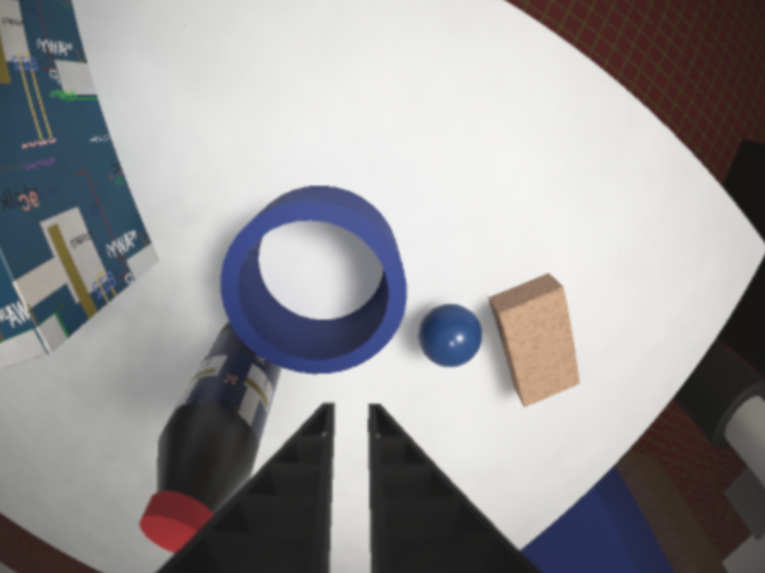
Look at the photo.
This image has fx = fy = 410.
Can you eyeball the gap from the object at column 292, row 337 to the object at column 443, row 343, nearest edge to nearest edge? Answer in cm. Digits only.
2.1
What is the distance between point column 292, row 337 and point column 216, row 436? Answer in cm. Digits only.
8.3
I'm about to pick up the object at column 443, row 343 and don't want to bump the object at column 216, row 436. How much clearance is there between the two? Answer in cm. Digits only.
8.6
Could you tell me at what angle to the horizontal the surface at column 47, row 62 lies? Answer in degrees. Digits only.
90
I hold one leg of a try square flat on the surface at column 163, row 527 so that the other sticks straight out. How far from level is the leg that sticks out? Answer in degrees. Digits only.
90
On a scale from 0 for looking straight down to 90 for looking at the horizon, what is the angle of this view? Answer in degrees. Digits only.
23
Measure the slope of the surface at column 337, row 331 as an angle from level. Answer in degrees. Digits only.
90
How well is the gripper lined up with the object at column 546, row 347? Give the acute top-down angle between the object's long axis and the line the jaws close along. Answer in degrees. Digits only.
66
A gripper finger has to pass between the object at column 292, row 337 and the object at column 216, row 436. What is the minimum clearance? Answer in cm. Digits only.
0.7
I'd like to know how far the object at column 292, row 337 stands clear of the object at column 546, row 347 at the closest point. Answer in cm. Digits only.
6.0
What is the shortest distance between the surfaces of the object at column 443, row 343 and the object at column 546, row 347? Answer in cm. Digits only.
1.2
